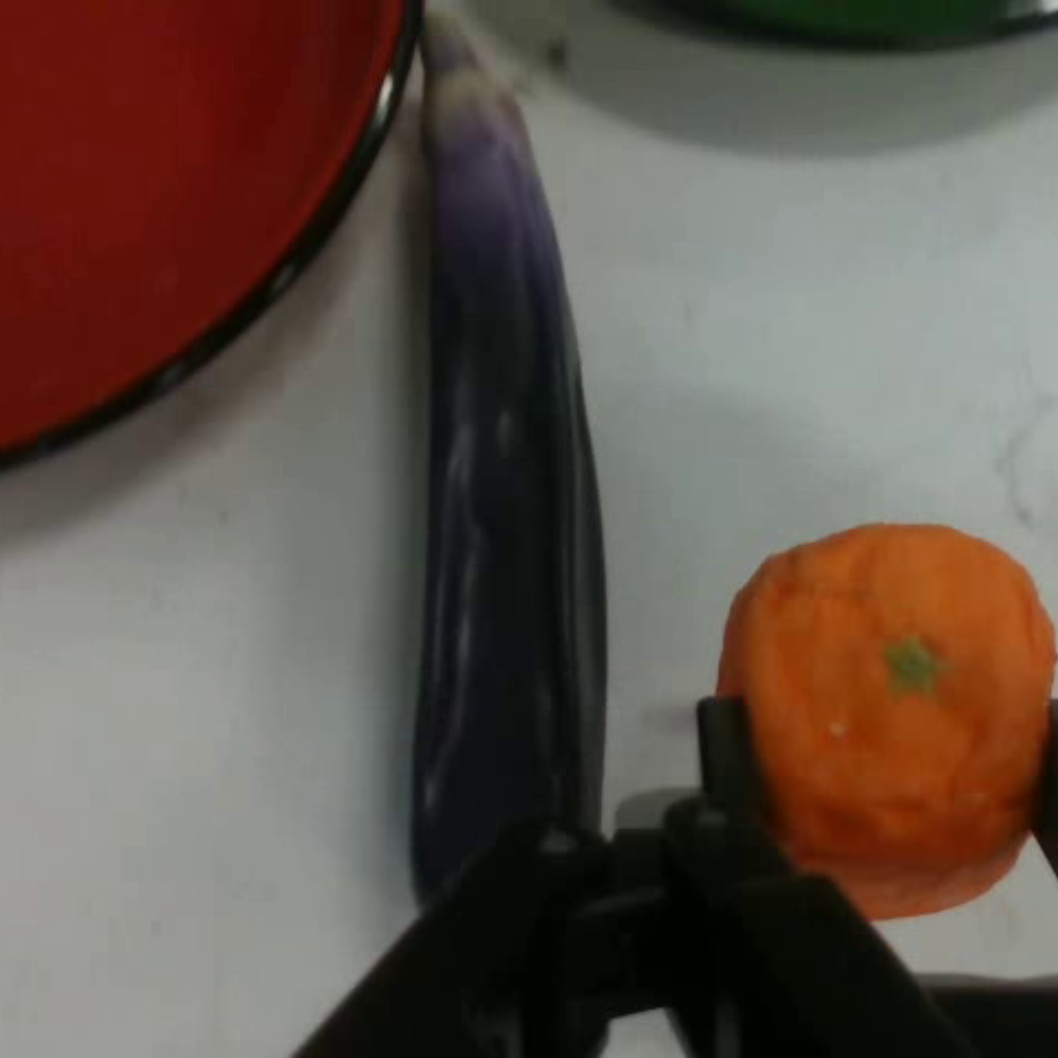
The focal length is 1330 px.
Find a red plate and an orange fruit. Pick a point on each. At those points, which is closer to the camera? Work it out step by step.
Red plate: at (122, 199), depth ~ 32.4 cm
Orange fruit: at (893, 706), depth ~ 16.8 cm
Depths: 16.8 < 32.4
Closer: orange fruit
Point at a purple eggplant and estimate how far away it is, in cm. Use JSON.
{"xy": [508, 574], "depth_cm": 26.6}
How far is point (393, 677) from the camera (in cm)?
29.9
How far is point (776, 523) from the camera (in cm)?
30.3
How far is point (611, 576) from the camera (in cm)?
30.2
